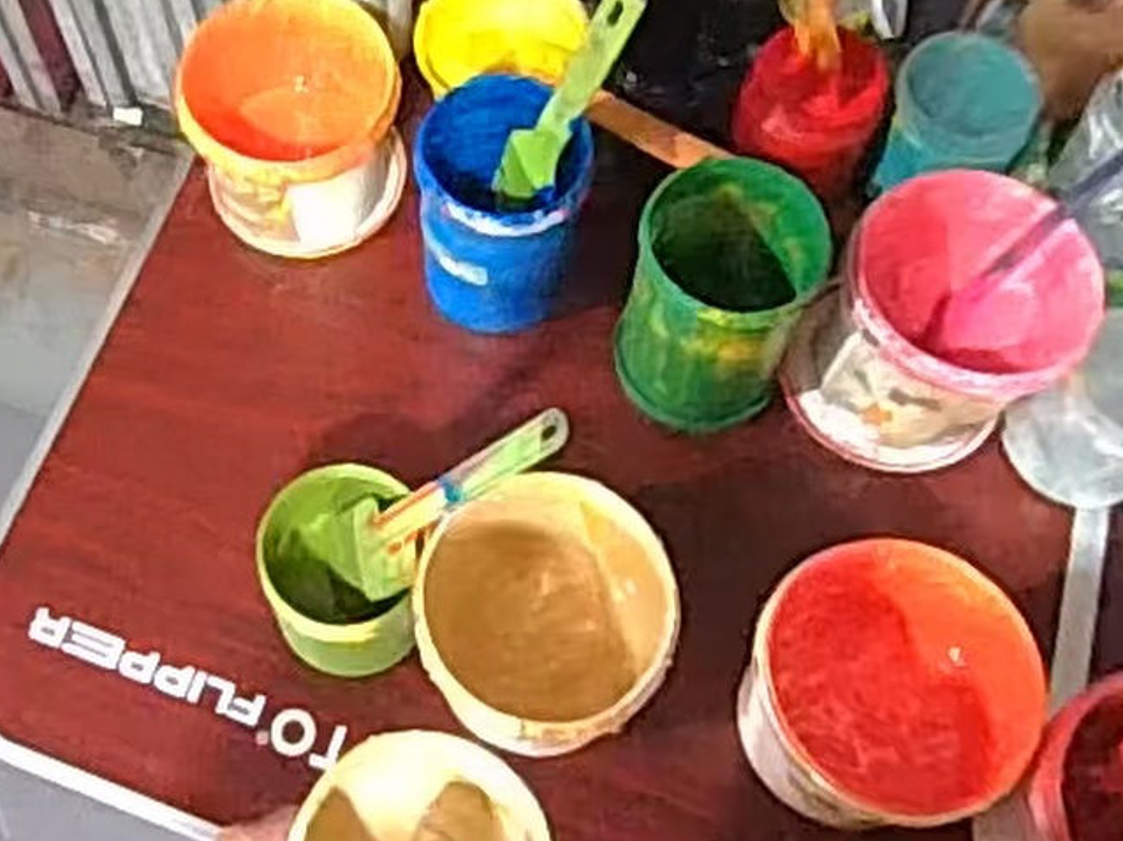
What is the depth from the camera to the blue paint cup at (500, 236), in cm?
82.4
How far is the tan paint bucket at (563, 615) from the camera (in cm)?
71.1
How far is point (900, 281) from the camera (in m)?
0.720
